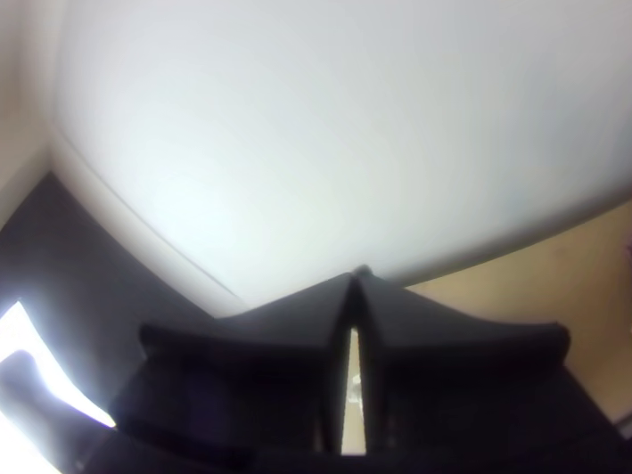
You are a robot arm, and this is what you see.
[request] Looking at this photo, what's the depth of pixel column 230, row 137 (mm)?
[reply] 673 millimetres.
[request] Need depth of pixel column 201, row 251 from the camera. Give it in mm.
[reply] 1182 millimetres.
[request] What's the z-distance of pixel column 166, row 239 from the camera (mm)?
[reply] 1245 millimetres.
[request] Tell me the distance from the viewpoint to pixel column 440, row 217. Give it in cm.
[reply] 63.3 centimetres.
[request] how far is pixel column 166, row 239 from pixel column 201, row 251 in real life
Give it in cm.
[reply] 21.7 centimetres.
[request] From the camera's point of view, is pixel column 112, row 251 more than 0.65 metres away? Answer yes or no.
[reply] Yes.
